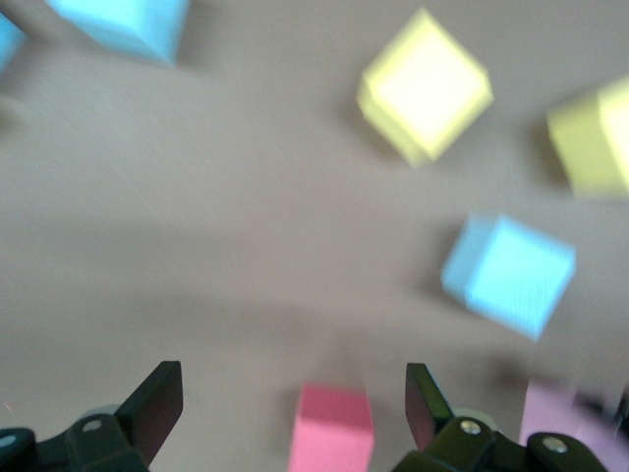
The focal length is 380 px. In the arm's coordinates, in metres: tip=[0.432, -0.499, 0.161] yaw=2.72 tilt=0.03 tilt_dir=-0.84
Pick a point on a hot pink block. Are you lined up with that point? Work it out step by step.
Hot pink block: pixel (332, 433)
Going straight down, the gripper lands at: (311, 296)
Offset right in the image ≈ 0.016 m
Offset up in the image ≈ -0.092 m
Image right, in the arm's axes = (cos(yaw), sin(yaw)) = (cos(2.72), sin(2.72)) = (-0.912, 0.409)
Image up, in the arm's axes = (-sin(yaw), cos(yaw)) = (-0.409, -0.912)
Move = offset right × image right + offset up × image up = 0.016 × (-0.912, 0.409) + (-0.092) × (-0.409, -0.912) = (0.023, 0.090) m
Goal = tip + move = (0.432, -0.499) + (0.023, 0.090) = (0.455, -0.409) m
Length of the move = √(0.023² + 0.090²) = 0.093 m
Lined up (within 0.02 m)? 0.093 ≥ 0.02, so no
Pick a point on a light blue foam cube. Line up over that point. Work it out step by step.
Light blue foam cube: pixel (507, 270)
Going straight down, the gripper lands at: (311, 296)
Offset right in the image ≈ 0.147 m
Offset up in the image ≈ 0.026 m
Image right, in the arm's axes = (cos(yaw), sin(yaw)) = (cos(2.72), sin(2.72)) = (-0.912, 0.409)
Image up, in the arm's axes = (-sin(yaw), cos(yaw)) = (-0.409, -0.912)
Move = offset right × image right + offset up × image up = 0.147 × (-0.912, 0.409) + 0.026 × (-0.409, -0.912) = (-0.145, 0.036) m
Goal = tip + move = (0.432, -0.499) + (-0.145, 0.036) = (0.287, -0.463) m
Length of the move = √((-0.145)² + 0.036²) = 0.149 m
Lined up to begin with (within 0.02 m)? 0.149 ≥ 0.02, so no
